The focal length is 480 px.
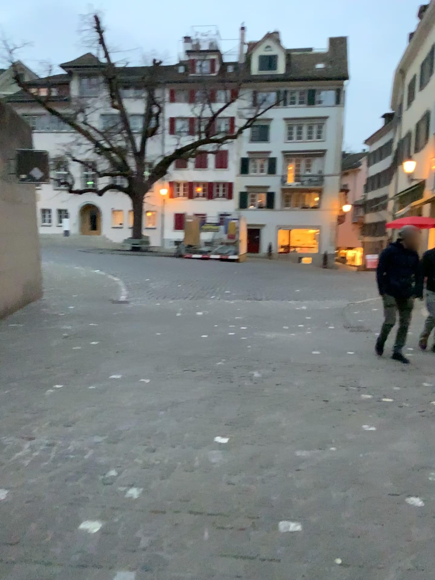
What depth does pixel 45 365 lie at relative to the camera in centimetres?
476

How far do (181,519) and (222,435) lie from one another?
3.51 ft

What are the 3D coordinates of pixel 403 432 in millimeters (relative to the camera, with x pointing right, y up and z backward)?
(1420, -1134, -3639)

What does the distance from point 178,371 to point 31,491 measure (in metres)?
2.43

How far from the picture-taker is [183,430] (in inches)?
135

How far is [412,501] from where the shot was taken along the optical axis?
2.66 meters

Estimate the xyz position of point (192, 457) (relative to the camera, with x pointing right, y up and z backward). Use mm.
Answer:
(-151, -1097, -3016)

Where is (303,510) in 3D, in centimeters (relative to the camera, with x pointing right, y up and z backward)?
(45, -118, -249)

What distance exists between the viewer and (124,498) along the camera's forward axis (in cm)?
249

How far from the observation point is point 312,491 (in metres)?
2.68

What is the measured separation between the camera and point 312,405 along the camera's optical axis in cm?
412

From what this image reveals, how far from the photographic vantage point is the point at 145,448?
122 inches

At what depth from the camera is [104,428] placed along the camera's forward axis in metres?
3.38

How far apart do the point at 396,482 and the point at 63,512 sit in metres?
1.90

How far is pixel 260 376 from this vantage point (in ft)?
16.0

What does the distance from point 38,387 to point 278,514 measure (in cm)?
254
